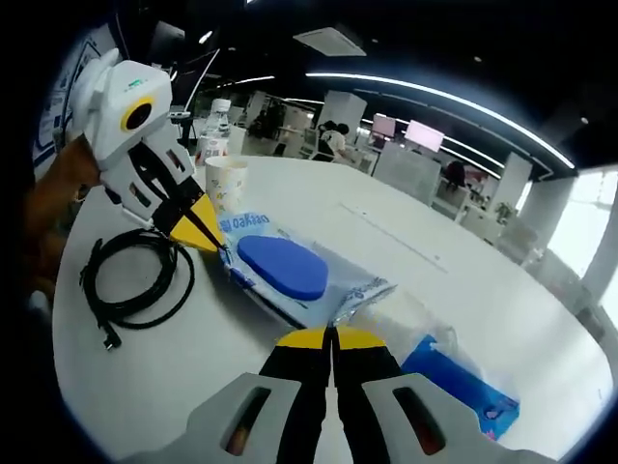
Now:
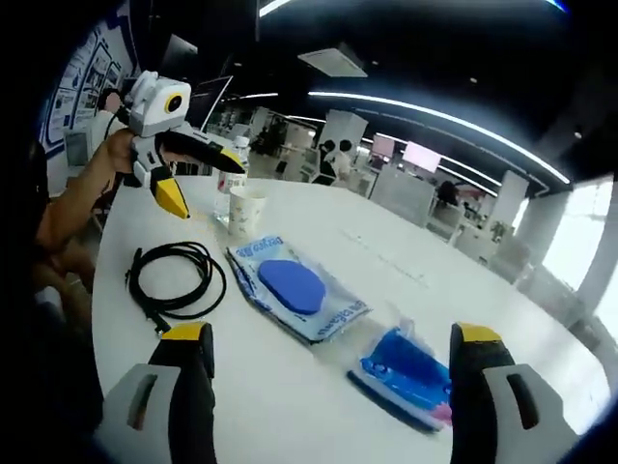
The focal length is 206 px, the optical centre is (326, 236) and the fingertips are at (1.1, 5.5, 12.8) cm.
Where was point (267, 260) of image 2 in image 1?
[250, 235]
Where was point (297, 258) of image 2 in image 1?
[288, 236]
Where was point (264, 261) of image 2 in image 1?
[245, 236]
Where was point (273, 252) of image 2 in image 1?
[258, 230]
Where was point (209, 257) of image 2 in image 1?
[175, 243]
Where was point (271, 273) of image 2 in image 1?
[256, 250]
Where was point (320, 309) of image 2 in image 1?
[324, 293]
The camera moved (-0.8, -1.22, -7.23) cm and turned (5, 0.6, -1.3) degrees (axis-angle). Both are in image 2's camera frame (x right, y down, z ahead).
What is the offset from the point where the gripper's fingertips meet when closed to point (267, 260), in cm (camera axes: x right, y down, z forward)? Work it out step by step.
Match in image 1: (250, 235)
Lens distortion: too large to triangulate
Depth by eye ≈ 31.0 cm
Right of the camera ≈ -9.2 cm
Down from the camera ≈ 3.8 cm
Offset = (right, down, depth) - fingertips = (-9.2, 3.8, 31.0) - (1.1, 5.5, 12.8) = (-10.3, -1.7, 18.2) cm
Between the fingers? no
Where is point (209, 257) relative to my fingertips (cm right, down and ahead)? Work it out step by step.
Match in image 1: (175, 243)
Lens distortion: too large to triangulate
Depth by eye ≈ 26.0 cm
Right of the camera ≈ -17.0 cm
Down from the camera ≈ 3.1 cm
Offset = (right, down, depth) - fingertips = (-17.0, 3.1, 26.0) - (1.1, 5.5, 12.8) = (-18.1, -2.4, 13.2) cm
Between the fingers? no
